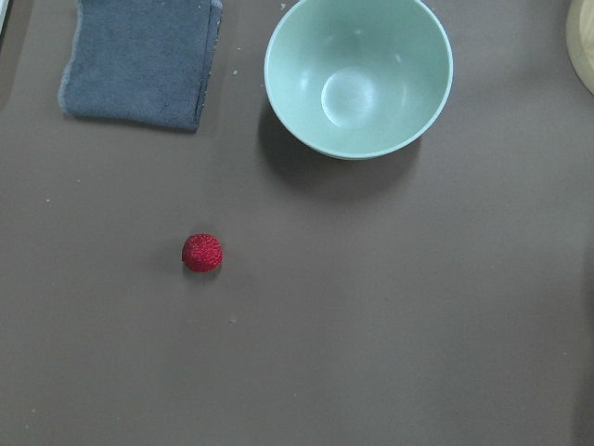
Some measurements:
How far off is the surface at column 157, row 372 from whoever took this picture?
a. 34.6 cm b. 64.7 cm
a.
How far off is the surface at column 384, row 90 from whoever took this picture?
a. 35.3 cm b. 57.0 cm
a.
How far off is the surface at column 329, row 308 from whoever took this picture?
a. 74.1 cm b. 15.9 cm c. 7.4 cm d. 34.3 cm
d.
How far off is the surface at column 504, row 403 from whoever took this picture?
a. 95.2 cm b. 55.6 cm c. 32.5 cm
c.
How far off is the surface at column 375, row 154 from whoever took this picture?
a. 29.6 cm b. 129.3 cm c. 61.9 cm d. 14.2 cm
a.
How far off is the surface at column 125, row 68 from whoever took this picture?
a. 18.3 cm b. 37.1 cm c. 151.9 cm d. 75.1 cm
b.
